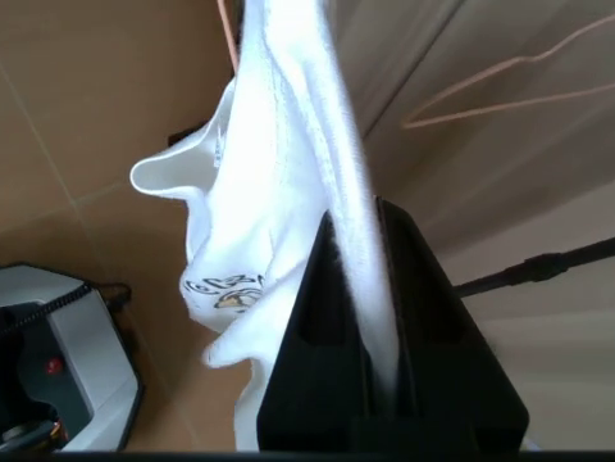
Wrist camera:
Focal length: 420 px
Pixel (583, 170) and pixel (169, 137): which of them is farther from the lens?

pixel (169, 137)

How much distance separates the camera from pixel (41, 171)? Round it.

117 cm

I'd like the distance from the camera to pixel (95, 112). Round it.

126 cm

